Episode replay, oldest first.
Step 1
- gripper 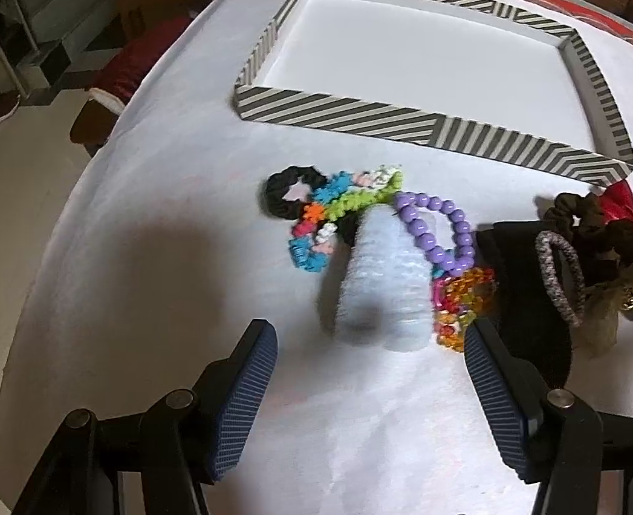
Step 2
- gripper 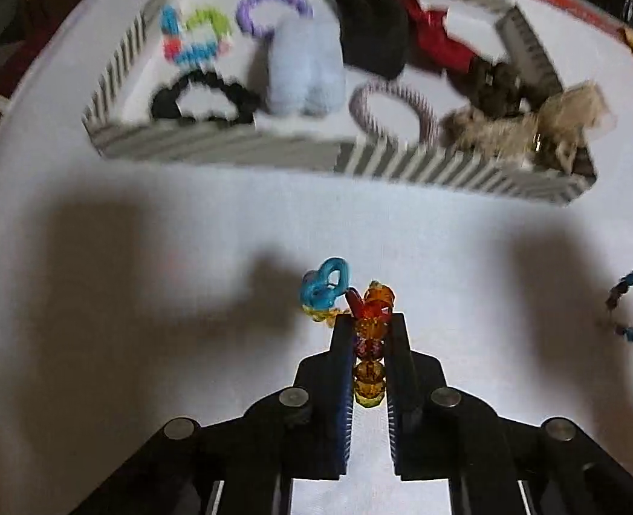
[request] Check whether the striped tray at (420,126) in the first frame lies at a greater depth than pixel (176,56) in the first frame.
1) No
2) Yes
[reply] 1) No
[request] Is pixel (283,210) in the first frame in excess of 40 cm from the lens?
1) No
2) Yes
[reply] 1) No
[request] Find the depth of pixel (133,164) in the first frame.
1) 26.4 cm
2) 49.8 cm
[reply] 1) 26.4 cm
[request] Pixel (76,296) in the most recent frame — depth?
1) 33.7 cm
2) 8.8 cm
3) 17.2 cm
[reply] 3) 17.2 cm
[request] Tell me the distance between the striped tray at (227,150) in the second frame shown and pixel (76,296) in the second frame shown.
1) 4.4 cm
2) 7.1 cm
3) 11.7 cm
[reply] 3) 11.7 cm
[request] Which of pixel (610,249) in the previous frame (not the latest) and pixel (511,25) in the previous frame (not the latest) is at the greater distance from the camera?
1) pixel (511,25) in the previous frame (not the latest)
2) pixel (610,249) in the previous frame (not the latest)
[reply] 1) pixel (511,25) in the previous frame (not the latest)
